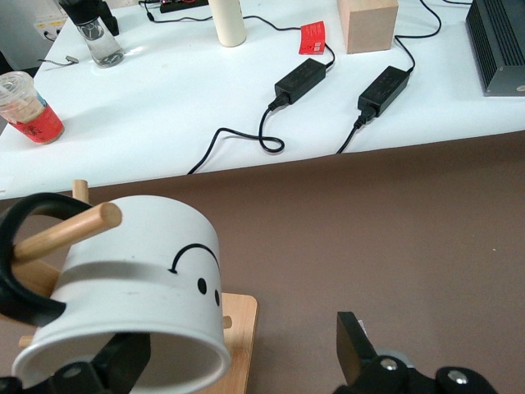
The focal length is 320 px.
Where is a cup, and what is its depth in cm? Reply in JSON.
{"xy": [25, 108], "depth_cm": 60.2}
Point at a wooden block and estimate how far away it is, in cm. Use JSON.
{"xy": [367, 20], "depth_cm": 63.3}
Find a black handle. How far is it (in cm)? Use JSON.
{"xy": [22, 305], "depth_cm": 12.8}
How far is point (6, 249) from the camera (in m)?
0.127
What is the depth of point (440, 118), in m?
0.562
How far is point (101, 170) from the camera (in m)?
0.602
